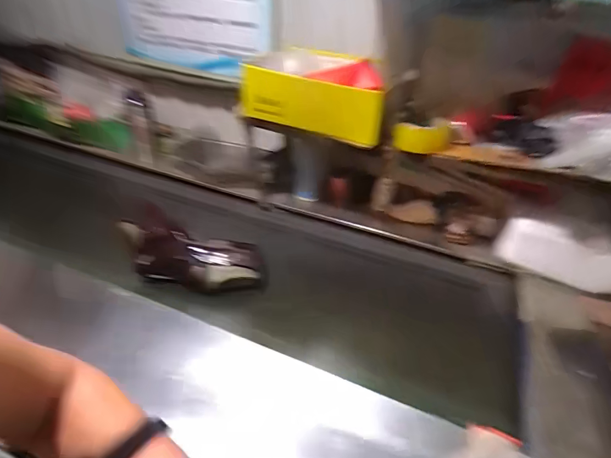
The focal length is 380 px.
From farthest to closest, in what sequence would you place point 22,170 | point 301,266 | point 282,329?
point 22,170
point 301,266
point 282,329

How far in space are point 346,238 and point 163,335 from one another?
1.695ft

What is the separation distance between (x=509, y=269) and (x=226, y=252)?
673 millimetres

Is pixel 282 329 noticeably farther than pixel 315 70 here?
No

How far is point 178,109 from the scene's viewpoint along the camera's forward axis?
1340mm

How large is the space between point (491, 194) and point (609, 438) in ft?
1.98

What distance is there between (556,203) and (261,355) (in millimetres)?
825

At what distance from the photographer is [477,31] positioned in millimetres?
759

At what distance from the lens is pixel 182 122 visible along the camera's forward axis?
136.3cm

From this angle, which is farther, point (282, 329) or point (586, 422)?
point (282, 329)

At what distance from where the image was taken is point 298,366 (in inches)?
25.25

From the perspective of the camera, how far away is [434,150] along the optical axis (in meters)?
0.84

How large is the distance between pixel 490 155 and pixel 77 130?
1284 millimetres

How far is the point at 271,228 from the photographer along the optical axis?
42.45 inches

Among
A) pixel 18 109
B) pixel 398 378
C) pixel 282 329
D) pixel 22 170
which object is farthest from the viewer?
pixel 18 109

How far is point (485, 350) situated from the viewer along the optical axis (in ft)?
2.18

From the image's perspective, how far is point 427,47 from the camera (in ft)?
2.66

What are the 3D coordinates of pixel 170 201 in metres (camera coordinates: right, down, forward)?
(-0.399, -0.083, 1.176)

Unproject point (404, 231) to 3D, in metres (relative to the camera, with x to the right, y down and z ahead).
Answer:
(0.275, 0.007, 1.041)

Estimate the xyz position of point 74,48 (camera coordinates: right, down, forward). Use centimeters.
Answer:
(-82.5, -65.0, 144.0)

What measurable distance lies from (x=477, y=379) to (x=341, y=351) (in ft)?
0.82

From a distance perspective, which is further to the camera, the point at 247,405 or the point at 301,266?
the point at 301,266

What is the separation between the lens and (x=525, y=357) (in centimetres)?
64.0
